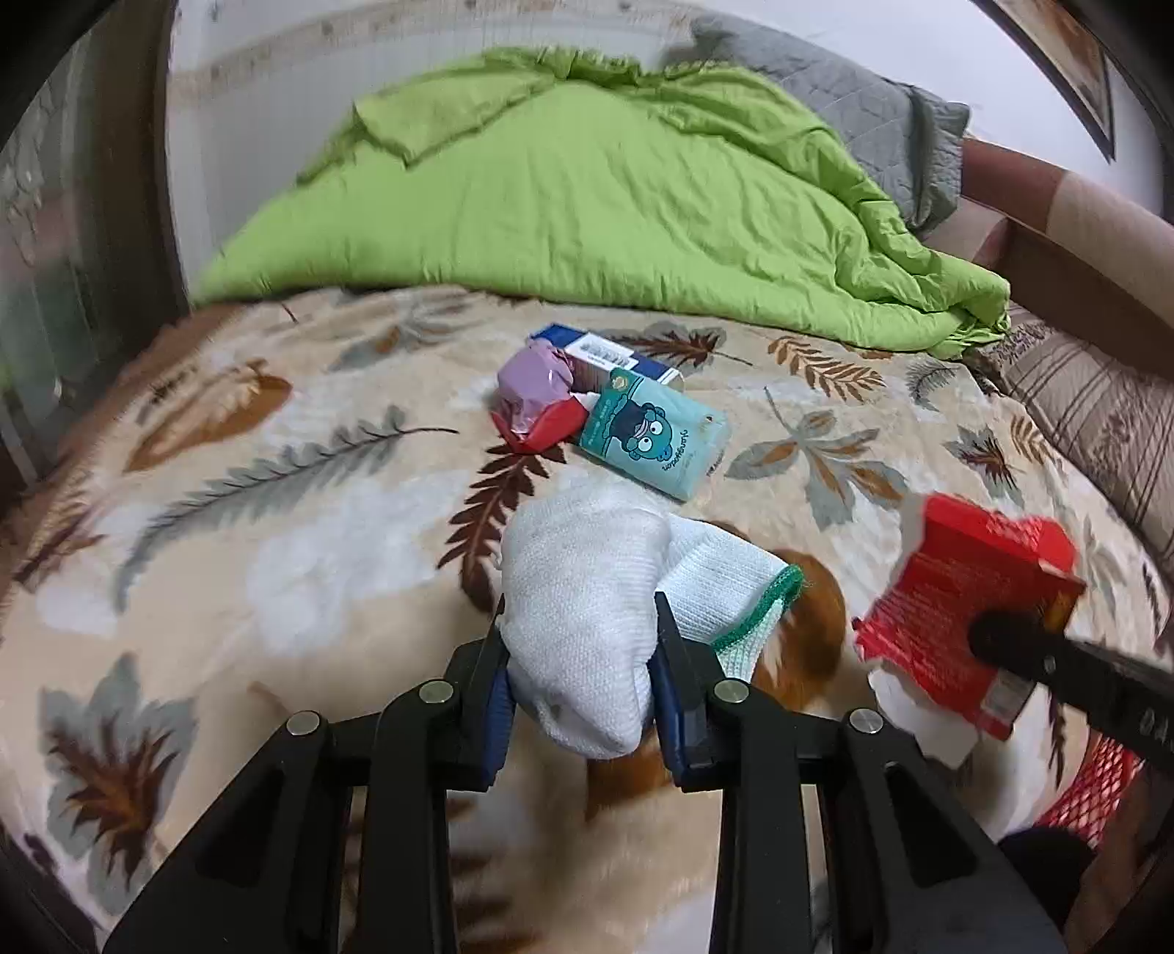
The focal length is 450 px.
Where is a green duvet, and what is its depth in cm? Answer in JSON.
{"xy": [544, 173], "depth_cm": 45.4}
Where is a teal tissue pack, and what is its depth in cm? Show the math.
Location: (642, 428)
Endpoints: (595, 405), (716, 463)
Span in the image = √((716 − 595)² + (463 − 405)²) = 134 px
True span ≈ 7.7 cm
Depth = focal length × true span ÷ span in the image = 450 × 7.7 ÷ 134 = 25.9 cm
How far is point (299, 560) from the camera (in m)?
0.183
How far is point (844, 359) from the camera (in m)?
0.447
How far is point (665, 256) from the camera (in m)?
0.487
